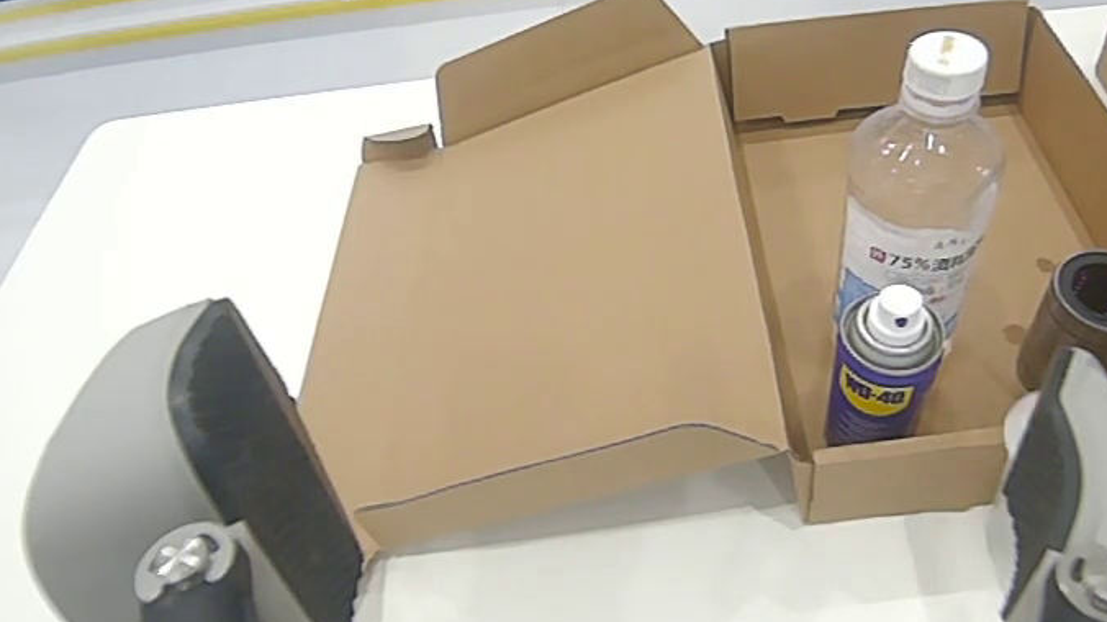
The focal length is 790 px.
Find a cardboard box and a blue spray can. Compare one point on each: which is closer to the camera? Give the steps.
Cardboard box: at (577, 297), depth ≈ 42.5 cm
Blue spray can: at (890, 339), depth ≈ 31.6 cm
Compare the depths: 31.6 < 42.5
Closer to the camera: blue spray can
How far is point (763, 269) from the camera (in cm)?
47.0
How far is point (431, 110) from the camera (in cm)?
61.7
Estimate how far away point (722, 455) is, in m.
0.325
